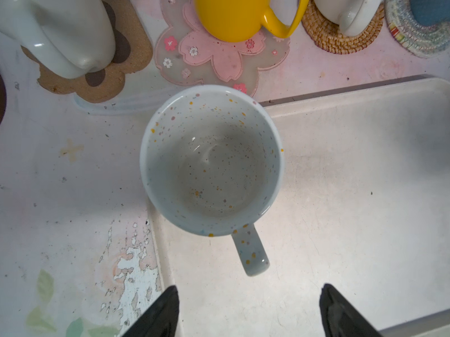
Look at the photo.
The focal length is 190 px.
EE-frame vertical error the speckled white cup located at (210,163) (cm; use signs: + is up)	0.9
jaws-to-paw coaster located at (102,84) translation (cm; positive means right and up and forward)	(-15.6, 8.1, 15.9)
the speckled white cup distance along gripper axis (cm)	12.8
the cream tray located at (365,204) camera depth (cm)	22.4
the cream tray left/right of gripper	right
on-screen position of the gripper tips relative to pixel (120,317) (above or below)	above
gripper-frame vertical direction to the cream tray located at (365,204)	down
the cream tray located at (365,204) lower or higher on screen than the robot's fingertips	higher
